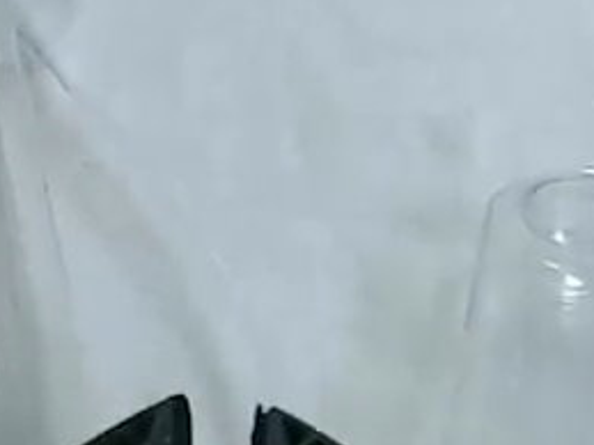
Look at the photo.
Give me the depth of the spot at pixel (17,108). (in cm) 21.5 cm
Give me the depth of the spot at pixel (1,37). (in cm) 22.1 cm
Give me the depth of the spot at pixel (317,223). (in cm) 21.3 cm
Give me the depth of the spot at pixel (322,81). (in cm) 22.6 cm
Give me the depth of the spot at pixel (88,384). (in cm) 19.5 cm
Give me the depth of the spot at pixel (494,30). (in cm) 23.5 cm
